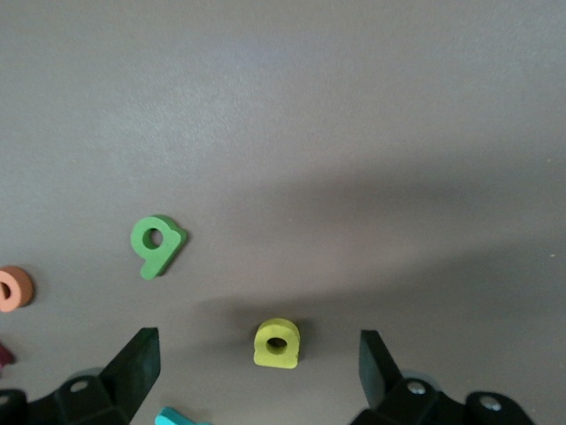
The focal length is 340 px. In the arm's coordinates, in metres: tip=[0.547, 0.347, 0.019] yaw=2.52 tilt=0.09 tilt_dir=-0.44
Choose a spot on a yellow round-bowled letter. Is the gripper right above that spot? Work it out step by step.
Yellow round-bowled letter: at (276, 343)
Going straight down, the gripper lands at: (268, 318)
Offset right in the picture ≈ 0.004 m
Offset up in the picture ≈ -0.016 m
Picture right, in the arm's axes = (cos(yaw), sin(yaw)) = (cos(2.52), sin(2.52)) = (-0.813, 0.582)
Picture up, in the arm's axes = (-sin(yaw), cos(yaw)) = (-0.582, -0.813)
Move = offset right × picture right + offset up × picture up = 0.004 × (-0.813, 0.582) + (-0.016) × (-0.582, -0.813) = (0.006, 0.015) m
Target = tip + move = (0.547, 0.347) + (0.006, 0.015) = (0.553, 0.362) m
Distance to move = √(0.006² + 0.015²) = 0.016 m
Lined up (within 0.02 m)? 0.016 < 0.02, so yes
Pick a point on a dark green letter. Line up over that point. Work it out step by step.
Dark green letter: at (156, 244)
Going straight down, the gripper lands at: (268, 318)
Offset right in the picture ≈ -0.061 m
Offset up in the picture ≈ 0.042 m
Picture right, in the arm's axes = (cos(yaw), sin(yaw)) = (cos(2.52), sin(2.52)) = (-0.813, 0.582)
Picture up, in the arm's axes = (-sin(yaw), cos(yaw)) = (-0.582, -0.813)
Move = offset right × picture right + offset up × picture up = -0.061 × (-0.813, 0.582) + 0.042 × (-0.582, -0.813) = (0.025, -0.070) m
Target = tip + move = (0.547, 0.347) + (0.025, -0.070) = (0.572, 0.277) m
Distance to move = √(0.025² + (-0.070)²) = 0.074 m
Lined up already (within 0.02 m)? 0.074 ≥ 0.02, so no
